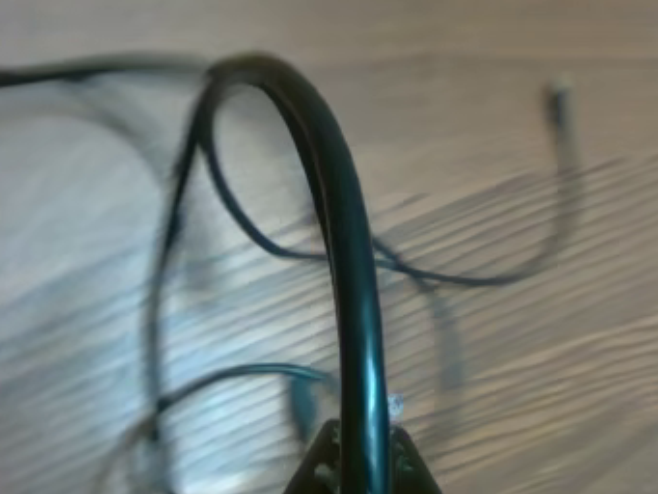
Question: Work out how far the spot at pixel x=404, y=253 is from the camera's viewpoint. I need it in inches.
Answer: Roughly 15.2in.

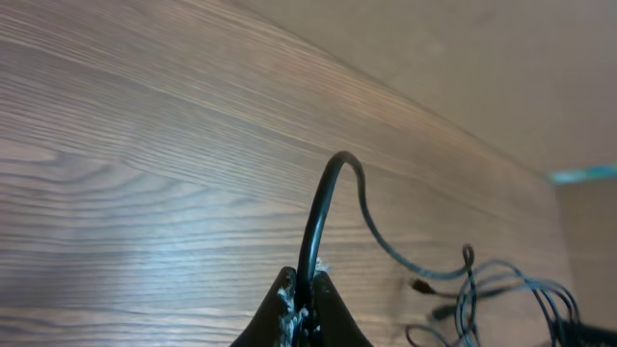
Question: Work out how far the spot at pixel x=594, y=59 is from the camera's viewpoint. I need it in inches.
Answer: Roughly 18.5in.

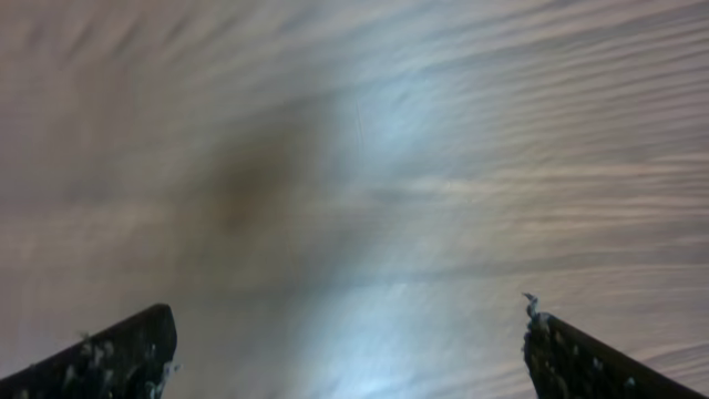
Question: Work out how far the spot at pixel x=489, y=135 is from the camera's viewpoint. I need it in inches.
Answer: Roughly 10.3in.

